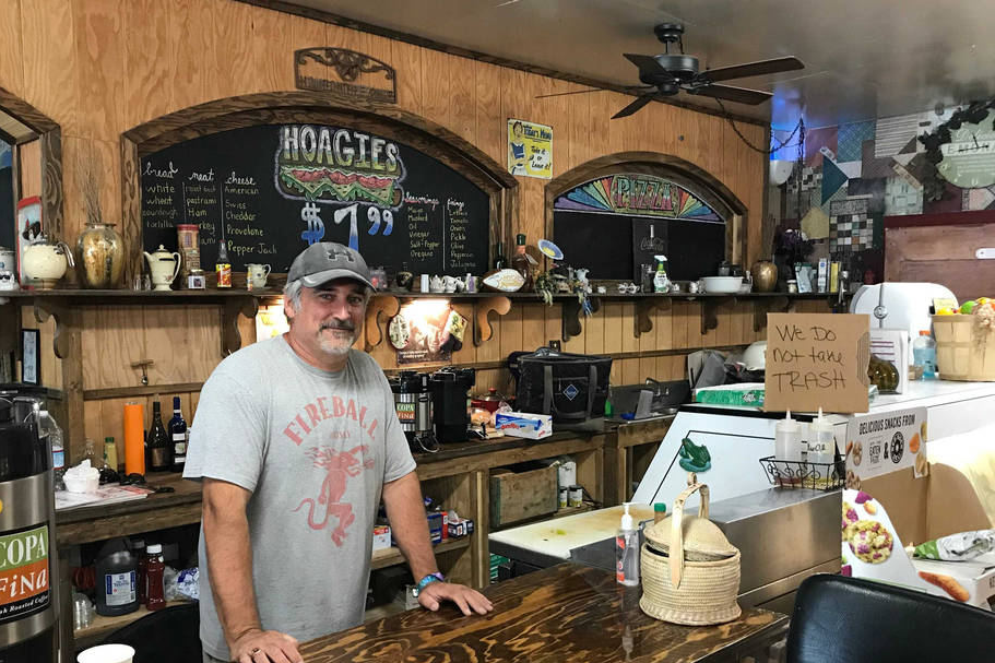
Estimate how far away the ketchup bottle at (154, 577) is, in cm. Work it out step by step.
Opposite edges: (153, 544), (155, 610)
Real size ≈ 26.8 cm
Size in the image = sqrt((155 - 153)^2 + (610 - 544)^2) = 66 px
Focal length ≈ 930 px
Depth = focal length * real size / size in the image = 930 * 26.8 / 66 = 377.6 cm
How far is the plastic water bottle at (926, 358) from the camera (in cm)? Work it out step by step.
Opposite edges: (923, 331), (925, 379)
Real size ≈ 25.2 cm
Size in the image = sqrt((925 - 923)^2 + (379 - 331)^2) = 48 px
Depth = focal length * real size / size in the image = 930 * 25.2 / 48 = 488.2 cm
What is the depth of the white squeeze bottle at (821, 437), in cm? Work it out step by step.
Opposite edges: (822, 409), (817, 463)
Real size ≈ 17.1 cm
Size in the image = sqrt((822 - 817)^2 + (463 - 409)^2) = 54 px
Depth = focal length * real size / size in the image = 930 * 17.1 / 54 = 294.5 cm
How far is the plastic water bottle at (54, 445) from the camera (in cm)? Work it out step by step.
Opposite edges: (44, 409), (61, 490)
Real size ≈ 33.6 cm
Size in the image = sqrt((61 - 44)^2 + (490 - 409)^2) = 83 px
Depth = focal length * real size / size in the image = 930 * 33.6 / 83 = 376.5 cm
